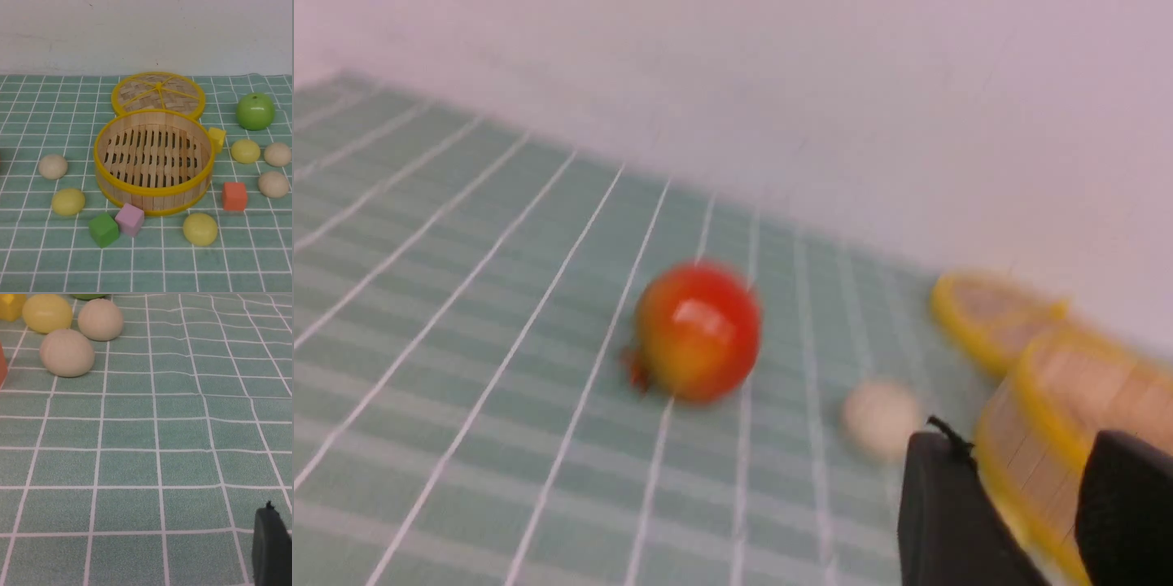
20 in: is the spot at column 126, row 431 farther than that from the camera?
=> no
8 in: is the beige bun at column 67, row 352 farther than that from the camera?
=> yes
40 in: is the spot at column 189, row 310 farther than that from the camera?
=> no
5 in: is the spot at column 35, row 497 farther than that from the camera?
=> yes
22 in: is the spot at column 31, row 568 farther than that from the camera?
=> no
8.1 in: is the spot at column 6, row 366 farther than that from the camera?
=> yes
how far away is the spot at column 209, row 552 from the camera in this shot
(in inches)
=> It's about 9.2 in away.
